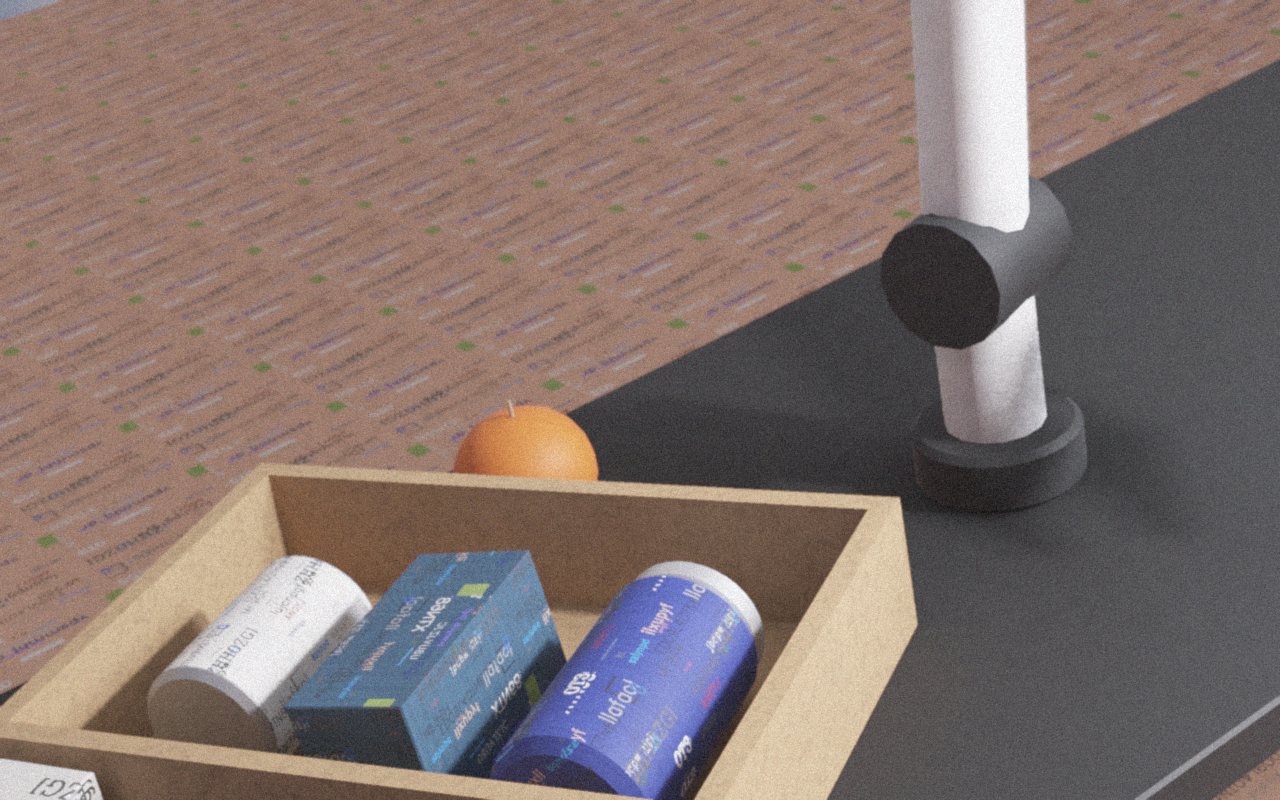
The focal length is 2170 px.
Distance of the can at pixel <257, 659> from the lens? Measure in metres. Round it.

1.1 metres

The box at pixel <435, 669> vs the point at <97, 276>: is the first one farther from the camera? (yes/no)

no

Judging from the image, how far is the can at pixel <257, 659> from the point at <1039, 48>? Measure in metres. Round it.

3.1 metres

